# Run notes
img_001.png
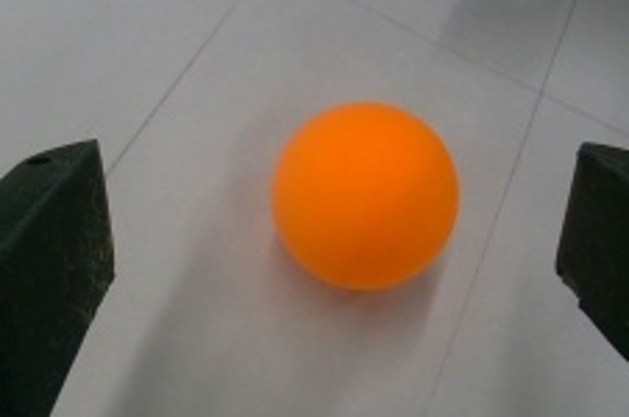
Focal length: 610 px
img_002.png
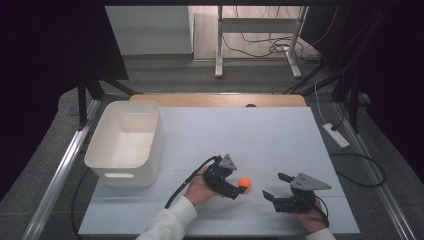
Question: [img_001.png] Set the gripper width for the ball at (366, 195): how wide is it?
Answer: about 0.038 m

